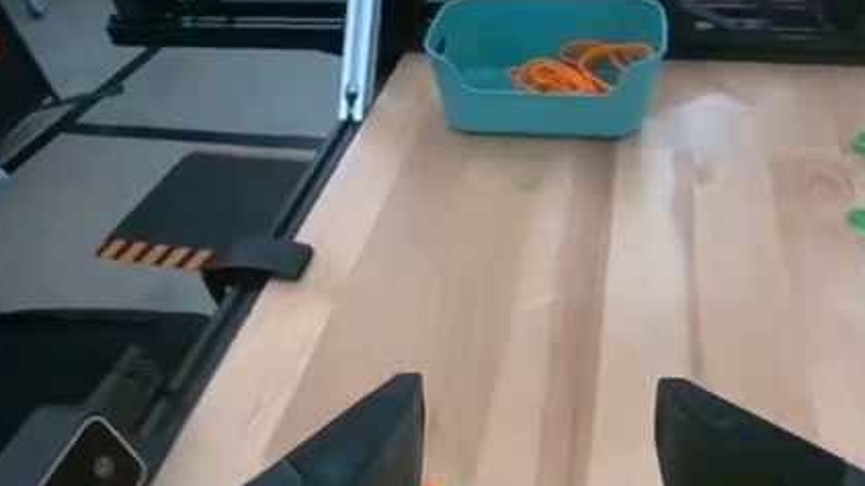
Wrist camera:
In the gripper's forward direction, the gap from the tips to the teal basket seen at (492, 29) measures 43.2 cm.
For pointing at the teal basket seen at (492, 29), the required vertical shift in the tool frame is up.
